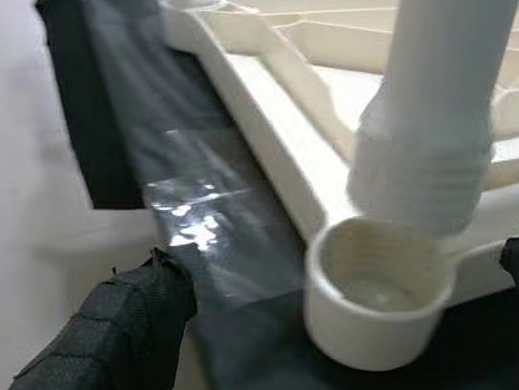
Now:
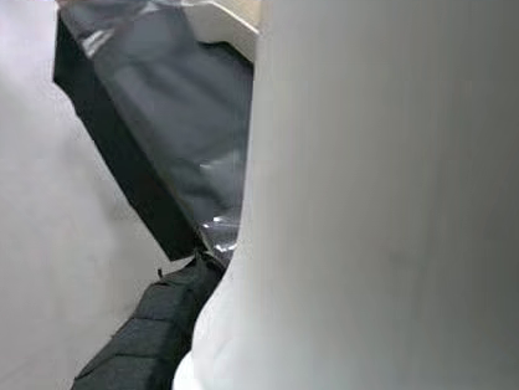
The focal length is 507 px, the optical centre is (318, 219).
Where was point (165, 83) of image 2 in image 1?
[151, 49]
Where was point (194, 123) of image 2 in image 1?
[167, 94]
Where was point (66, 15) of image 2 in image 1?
out of view
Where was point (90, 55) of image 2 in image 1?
out of view
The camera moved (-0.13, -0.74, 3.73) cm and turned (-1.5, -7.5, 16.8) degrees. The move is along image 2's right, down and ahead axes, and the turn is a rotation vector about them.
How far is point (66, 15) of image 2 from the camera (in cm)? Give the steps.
Match in image 1: out of view, so can't triangulate
Depth by eye: about 67.3 cm
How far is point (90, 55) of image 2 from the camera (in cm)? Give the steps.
Match in image 1: out of view, so can't triangulate
Depth by eye: about 52.1 cm
